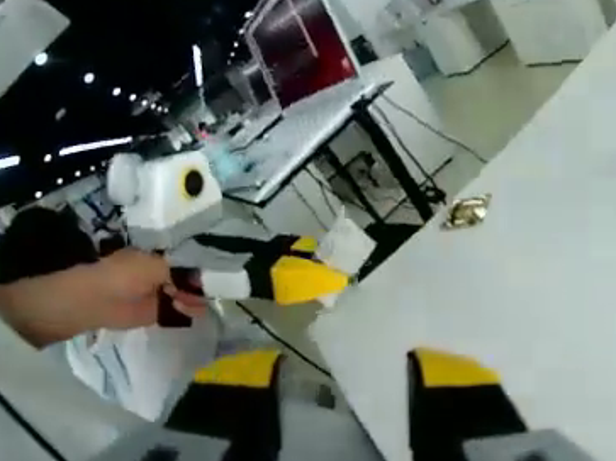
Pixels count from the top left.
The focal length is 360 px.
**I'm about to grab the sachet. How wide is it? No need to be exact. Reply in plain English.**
3 centimeters, roughly.

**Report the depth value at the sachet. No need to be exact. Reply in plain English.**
Roughly 22 centimeters.

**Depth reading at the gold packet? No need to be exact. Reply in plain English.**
Maybe 46 centimeters.

